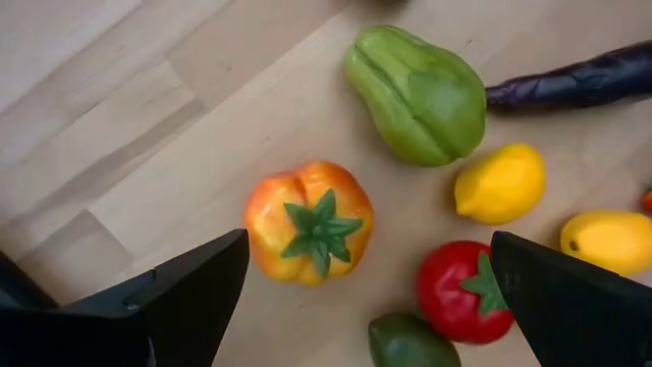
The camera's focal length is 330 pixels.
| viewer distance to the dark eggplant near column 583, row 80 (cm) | 22.1 |
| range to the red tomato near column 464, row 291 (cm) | 20.9 |
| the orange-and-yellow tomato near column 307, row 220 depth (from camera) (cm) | 18.0 |
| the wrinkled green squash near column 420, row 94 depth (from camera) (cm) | 19.3 |
